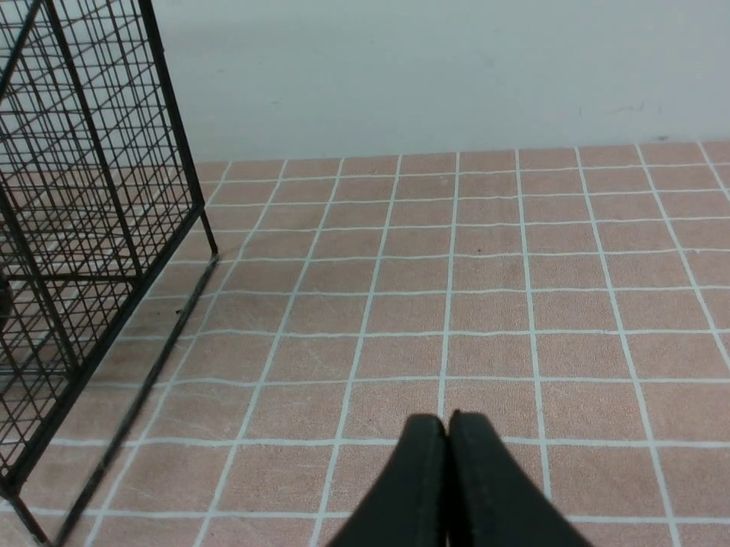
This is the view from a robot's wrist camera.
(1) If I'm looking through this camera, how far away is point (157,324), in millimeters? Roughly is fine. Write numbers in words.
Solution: Four hundred thirty-five millimetres.
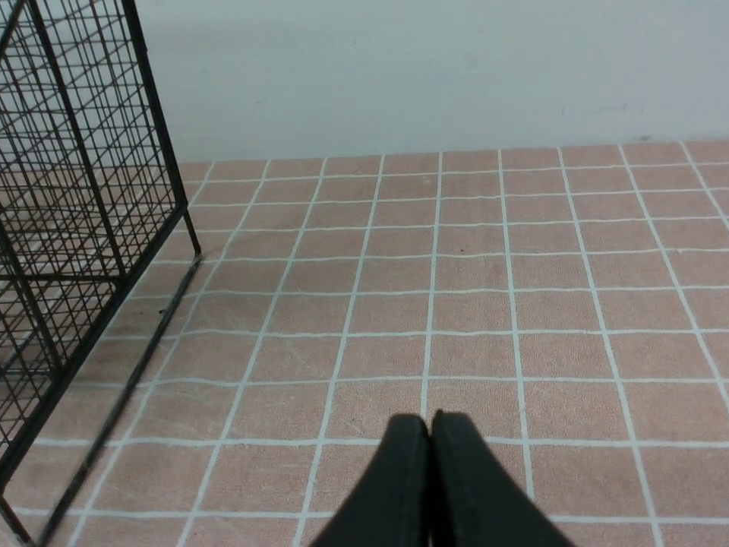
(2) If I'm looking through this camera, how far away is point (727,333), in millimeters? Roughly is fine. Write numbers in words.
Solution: Three hundred seventy millimetres.
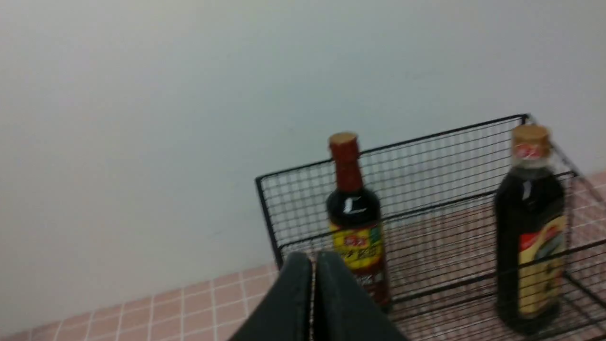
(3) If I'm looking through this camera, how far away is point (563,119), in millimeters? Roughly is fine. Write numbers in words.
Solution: Seven hundred seventy millimetres.
